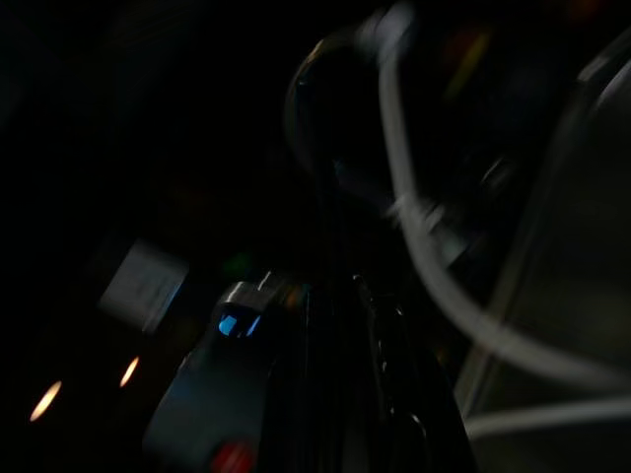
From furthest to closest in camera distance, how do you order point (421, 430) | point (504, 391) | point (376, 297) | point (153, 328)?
1. point (153, 328)
2. point (504, 391)
3. point (376, 297)
4. point (421, 430)

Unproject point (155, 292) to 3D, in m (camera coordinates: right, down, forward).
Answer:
(-0.233, 0.079, 0.570)

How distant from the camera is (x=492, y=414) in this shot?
1.248 ft

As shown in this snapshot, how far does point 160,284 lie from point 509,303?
455 mm

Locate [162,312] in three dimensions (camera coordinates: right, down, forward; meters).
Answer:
(-0.220, 0.107, 0.561)

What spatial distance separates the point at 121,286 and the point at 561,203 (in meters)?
0.591

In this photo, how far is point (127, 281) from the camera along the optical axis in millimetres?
579

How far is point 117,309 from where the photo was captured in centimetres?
56.7

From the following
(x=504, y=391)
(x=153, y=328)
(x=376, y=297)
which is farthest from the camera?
(x=153, y=328)

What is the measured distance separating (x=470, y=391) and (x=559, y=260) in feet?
0.587

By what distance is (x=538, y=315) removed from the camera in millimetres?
424

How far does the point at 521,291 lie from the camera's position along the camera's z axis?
44.0 centimetres

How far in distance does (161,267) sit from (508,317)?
0.460m

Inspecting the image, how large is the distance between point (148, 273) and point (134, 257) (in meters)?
0.036

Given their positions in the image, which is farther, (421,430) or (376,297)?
(376,297)

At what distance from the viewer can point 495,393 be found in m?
0.388

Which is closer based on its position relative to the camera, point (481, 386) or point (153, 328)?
point (481, 386)

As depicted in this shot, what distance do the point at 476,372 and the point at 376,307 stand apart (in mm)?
375

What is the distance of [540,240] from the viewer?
45.7 cm

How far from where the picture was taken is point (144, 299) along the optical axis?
1.861ft

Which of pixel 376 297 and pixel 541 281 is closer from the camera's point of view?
pixel 376 297

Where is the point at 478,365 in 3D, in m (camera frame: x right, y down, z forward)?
(0.166, 0.134, 0.417)

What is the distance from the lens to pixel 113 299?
57.2cm
